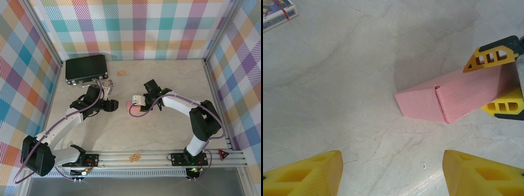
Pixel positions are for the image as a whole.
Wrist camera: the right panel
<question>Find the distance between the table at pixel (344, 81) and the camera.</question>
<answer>About 24.2 centimeters.</answer>
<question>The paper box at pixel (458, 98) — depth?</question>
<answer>About 16.8 centimeters.</answer>
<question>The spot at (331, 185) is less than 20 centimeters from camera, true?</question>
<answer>Yes.</answer>
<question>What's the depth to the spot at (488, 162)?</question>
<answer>About 7.3 centimeters.</answer>
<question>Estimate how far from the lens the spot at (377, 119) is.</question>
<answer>About 24.4 centimeters.</answer>
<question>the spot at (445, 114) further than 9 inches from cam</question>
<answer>No.</answer>
